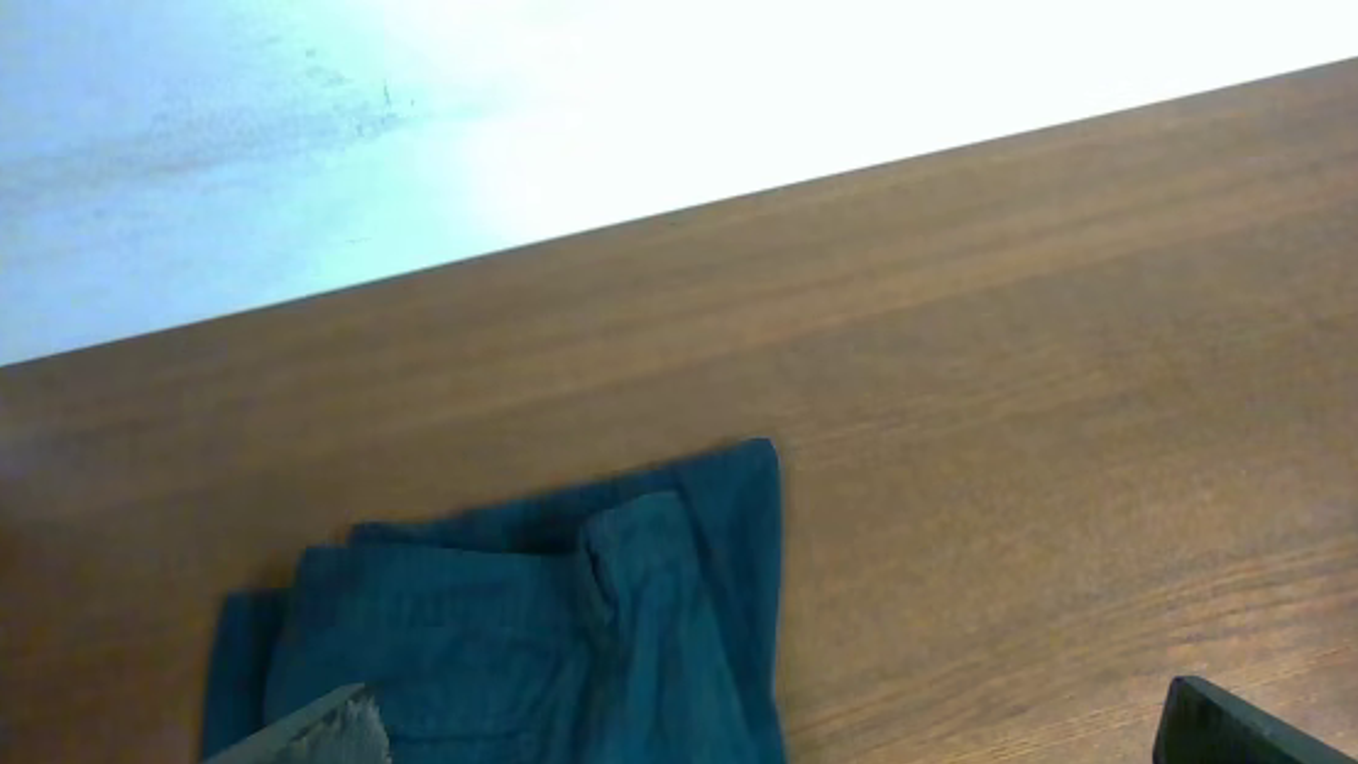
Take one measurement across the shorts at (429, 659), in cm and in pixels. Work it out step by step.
Real span ≈ 31.2 cm
Edges: (214, 659), (774, 659)
Apparent span = 774 - 214 = 560 px
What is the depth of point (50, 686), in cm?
44.4
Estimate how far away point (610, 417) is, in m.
0.519
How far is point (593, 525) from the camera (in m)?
0.388
